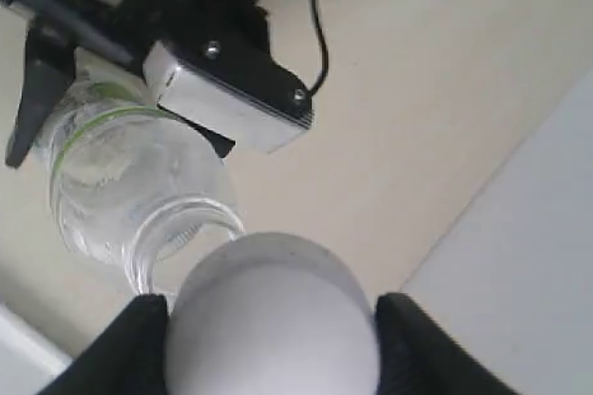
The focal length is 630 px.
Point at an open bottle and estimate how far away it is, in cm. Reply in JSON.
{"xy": [135, 184], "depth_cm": 22.3}
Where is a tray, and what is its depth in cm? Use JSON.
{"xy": [572, 268], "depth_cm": 51.1}
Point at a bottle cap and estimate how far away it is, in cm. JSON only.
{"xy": [270, 348], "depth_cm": 9.8}
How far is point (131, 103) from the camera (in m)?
0.265
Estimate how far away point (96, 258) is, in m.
0.225
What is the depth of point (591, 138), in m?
0.595
